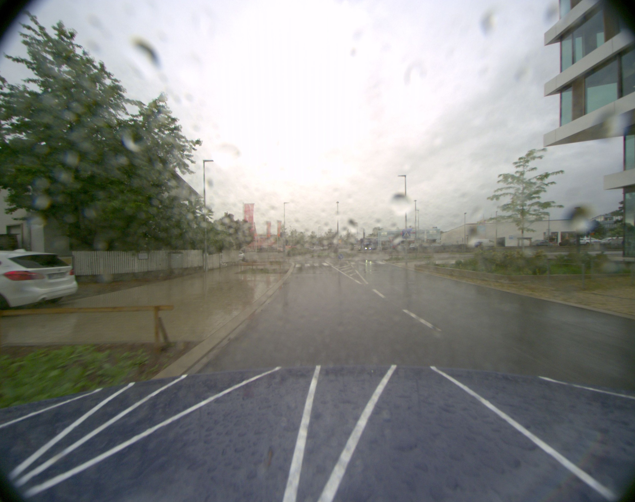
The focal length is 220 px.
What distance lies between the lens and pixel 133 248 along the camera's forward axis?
1208cm

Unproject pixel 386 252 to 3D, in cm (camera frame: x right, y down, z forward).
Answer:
(1647, 34, 5388)

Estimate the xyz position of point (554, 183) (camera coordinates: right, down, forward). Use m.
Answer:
(11.31, -3.21, 10.66)

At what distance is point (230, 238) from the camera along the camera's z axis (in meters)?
24.4

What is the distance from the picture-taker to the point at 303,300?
758cm

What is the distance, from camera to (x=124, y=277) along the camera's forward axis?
38.7 ft

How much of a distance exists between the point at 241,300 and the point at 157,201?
9.94 m

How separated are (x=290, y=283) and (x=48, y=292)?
815 cm

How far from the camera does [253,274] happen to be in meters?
15.6

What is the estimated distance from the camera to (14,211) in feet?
34.7

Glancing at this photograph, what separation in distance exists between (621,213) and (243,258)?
42810 mm

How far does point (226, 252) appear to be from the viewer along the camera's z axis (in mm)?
21327

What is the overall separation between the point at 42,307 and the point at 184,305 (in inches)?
122

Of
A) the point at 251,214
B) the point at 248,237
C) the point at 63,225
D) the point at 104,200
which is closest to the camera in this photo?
the point at 104,200

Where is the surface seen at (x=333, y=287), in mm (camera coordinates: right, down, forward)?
(687, 1640, 10077)

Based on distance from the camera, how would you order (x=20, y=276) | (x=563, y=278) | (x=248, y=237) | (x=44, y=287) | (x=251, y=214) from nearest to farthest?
(x=20, y=276) < (x=44, y=287) < (x=563, y=278) < (x=248, y=237) < (x=251, y=214)

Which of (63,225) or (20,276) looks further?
(63,225)

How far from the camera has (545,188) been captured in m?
11.1

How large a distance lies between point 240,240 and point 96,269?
45.2 feet

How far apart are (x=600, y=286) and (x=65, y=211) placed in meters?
22.2

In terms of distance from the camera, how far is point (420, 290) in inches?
337

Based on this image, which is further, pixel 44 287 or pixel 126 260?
pixel 126 260

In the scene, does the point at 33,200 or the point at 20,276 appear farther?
the point at 33,200
